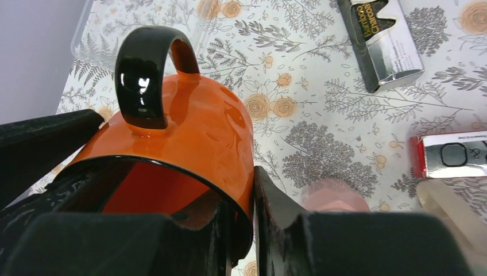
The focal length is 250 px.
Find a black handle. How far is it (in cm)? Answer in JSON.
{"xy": [153, 41], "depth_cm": 7.8}
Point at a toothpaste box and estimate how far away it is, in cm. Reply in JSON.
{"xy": [384, 47], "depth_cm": 27.9}
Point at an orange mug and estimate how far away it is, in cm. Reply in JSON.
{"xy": [178, 129], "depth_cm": 9.5}
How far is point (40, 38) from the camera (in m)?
0.448
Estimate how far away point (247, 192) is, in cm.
10.6
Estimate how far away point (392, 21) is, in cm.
27.9
